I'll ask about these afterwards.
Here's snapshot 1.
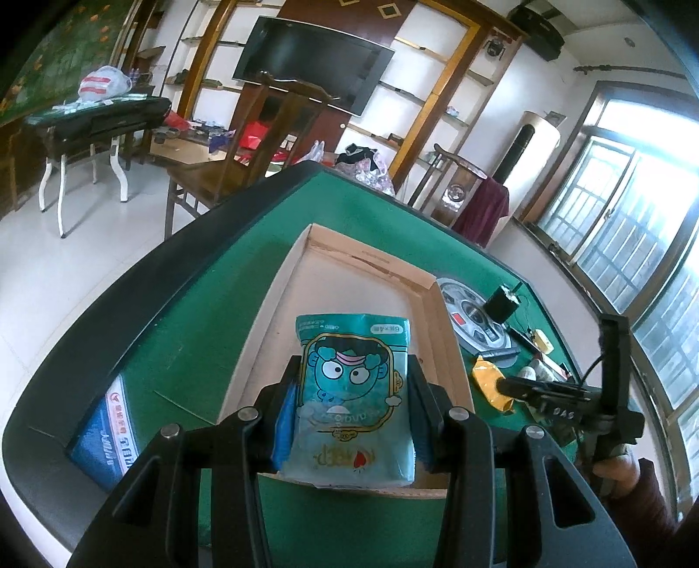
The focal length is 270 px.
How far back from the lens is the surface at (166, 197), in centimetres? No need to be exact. 144
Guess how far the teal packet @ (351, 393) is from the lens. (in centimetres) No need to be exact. 10
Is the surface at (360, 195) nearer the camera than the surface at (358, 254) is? no
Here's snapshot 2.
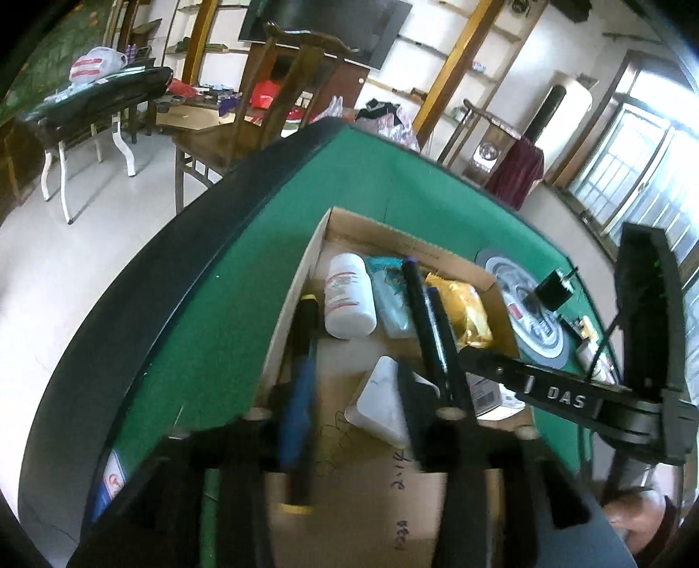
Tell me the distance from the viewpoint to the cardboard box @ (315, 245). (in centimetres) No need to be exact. 20
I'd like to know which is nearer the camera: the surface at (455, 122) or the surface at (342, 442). surface at (342, 442)
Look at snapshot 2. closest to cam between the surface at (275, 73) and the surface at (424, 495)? surface at (424, 495)
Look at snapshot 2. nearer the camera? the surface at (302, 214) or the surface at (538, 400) surface at (538, 400)
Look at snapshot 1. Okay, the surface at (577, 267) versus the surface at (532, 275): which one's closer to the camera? surface at (577, 267)
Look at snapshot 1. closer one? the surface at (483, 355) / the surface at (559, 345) surface at (483, 355)
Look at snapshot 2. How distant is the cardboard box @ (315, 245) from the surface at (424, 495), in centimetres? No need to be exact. 19
